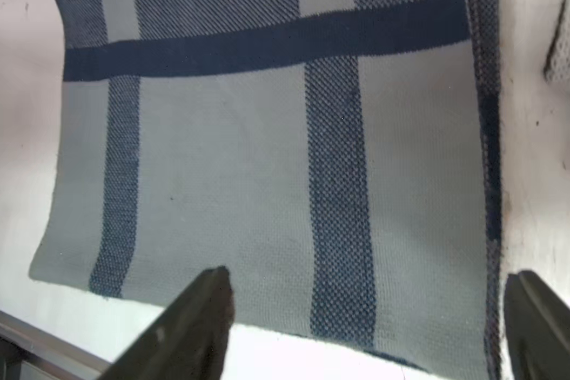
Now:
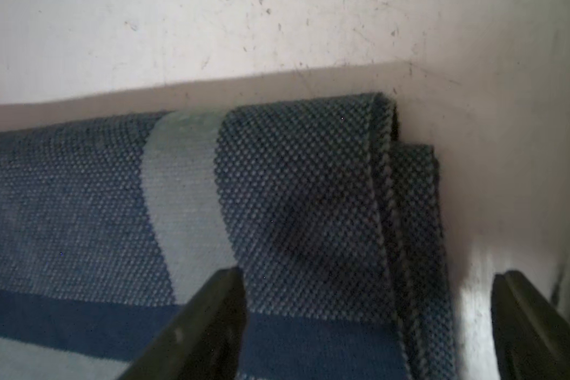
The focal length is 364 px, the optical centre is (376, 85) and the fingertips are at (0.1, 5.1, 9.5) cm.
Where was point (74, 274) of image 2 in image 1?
[221, 12]
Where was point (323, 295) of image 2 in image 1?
out of view
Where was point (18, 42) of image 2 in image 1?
out of view
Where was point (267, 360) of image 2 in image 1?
[366, 41]
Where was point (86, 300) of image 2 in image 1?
[228, 30]
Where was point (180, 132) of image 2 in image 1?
out of view
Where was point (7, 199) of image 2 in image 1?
out of view
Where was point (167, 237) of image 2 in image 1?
out of view
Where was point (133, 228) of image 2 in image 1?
out of view
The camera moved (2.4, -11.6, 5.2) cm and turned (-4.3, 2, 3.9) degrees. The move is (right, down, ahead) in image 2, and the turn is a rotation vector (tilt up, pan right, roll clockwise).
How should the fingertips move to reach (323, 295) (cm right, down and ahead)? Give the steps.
Same point in image 1: out of view, so can't triangulate
Depth by eye ≈ 11.3 cm
Right of the camera ≈ -1.6 cm
Down from the camera ≈ 6.1 cm
Offset = (right, down, depth) - fingertips = (-1.6, 6.1, 11.3) - (0.1, 5.1, 9.5) = (-1.7, 1.0, 1.8) cm
Between the fingers? maybe
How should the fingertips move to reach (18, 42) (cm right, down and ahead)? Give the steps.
Same point in image 1: out of view, so can't triangulate
Depth by eye ≈ 18.1 cm
Right of the camera = (x - centre x) · depth / focal length = (18 - 376) · 18.1 / 364 = -17.8 cm
Down from the camera = (y - centre y) · depth / focal length = (42 - 85) · 18.1 / 364 = -2.1 cm
Offset = (right, down, depth) - fingertips = (-17.8, -2.1, 18.1) - (0.1, 5.1, 9.5) = (-17.9, -7.2, 8.6) cm
Between the fingers? no
